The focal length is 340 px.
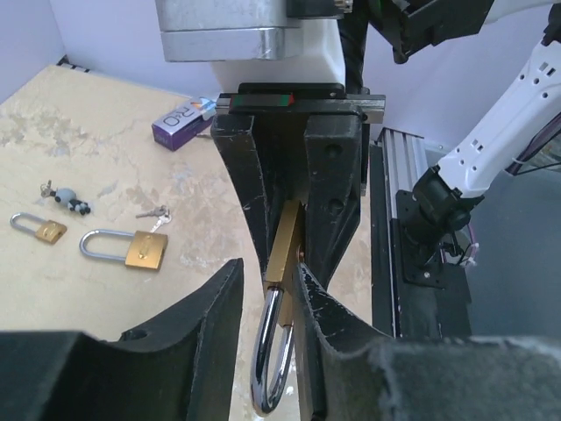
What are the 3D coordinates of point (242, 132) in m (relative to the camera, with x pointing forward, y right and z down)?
(0.151, -0.019, -0.036)

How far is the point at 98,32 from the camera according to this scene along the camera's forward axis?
27.89 inches

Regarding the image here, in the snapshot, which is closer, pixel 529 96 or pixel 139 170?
pixel 529 96

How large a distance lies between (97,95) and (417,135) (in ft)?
2.291

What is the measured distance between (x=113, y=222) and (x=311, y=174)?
44.6 centimetres

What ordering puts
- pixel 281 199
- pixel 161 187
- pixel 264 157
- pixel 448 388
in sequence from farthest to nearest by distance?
pixel 161 187, pixel 281 199, pixel 264 157, pixel 448 388

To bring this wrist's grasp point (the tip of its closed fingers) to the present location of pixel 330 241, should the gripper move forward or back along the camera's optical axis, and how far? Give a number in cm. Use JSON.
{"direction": "forward", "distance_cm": 3.1}

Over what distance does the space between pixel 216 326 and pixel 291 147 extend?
0.104 m

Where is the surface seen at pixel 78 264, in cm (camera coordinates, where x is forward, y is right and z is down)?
(46.3, -28.4, 7.0)

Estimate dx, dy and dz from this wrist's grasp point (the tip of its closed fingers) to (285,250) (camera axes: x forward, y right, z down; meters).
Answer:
(0.020, 0.008, -0.006)

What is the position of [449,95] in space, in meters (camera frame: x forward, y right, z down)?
(0.707, 0.340, -0.246)

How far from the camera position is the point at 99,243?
1.597 feet

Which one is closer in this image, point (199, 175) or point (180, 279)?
point (180, 279)

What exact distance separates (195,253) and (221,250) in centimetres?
3.8

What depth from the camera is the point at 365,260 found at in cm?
55.7

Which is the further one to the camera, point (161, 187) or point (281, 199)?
point (161, 187)

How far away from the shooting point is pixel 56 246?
18.57 inches

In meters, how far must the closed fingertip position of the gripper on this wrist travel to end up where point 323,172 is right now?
0.051

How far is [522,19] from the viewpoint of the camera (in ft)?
1.904

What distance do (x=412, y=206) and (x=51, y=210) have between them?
600 mm

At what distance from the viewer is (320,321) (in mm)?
83

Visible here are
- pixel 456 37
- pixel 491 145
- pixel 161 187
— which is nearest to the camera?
pixel 456 37

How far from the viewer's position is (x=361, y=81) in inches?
7.89

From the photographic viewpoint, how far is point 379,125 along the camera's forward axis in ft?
2.575

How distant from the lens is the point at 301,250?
184 millimetres

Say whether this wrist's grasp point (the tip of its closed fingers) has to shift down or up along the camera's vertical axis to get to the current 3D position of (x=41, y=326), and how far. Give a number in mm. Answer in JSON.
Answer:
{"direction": "down", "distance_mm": 112}

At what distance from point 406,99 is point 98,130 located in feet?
2.031
